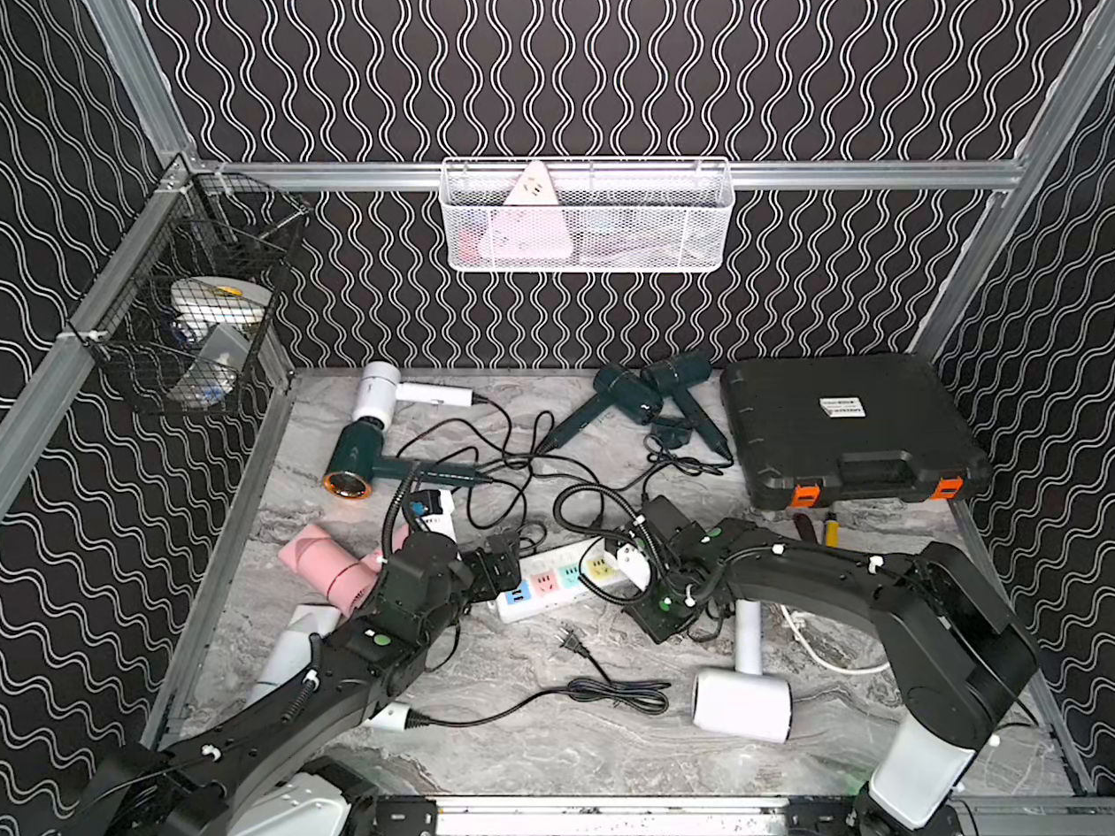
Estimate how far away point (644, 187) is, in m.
0.94
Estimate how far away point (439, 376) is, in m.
1.24
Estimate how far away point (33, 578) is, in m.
0.68
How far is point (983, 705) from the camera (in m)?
0.47
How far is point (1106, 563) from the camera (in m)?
0.81
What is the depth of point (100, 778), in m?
0.43
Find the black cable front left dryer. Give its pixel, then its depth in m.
(644, 697), 0.853 m
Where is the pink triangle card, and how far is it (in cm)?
(531, 224), 88.5 cm
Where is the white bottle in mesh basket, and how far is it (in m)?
(211, 377), 0.838 m
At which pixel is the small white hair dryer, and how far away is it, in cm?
(380, 390), 113.6 cm
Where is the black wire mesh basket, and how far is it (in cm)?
(186, 316), 83.0 cm
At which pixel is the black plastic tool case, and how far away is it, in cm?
(811, 430), 106.9 cm
